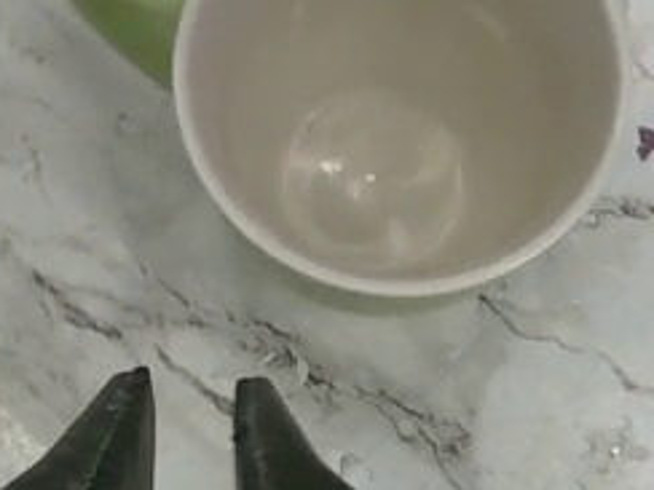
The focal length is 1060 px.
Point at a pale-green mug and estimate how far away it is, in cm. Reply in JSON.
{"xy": [389, 57], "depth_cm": 27.0}
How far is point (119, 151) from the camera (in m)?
0.294
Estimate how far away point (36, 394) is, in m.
0.286
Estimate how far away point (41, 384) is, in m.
0.286
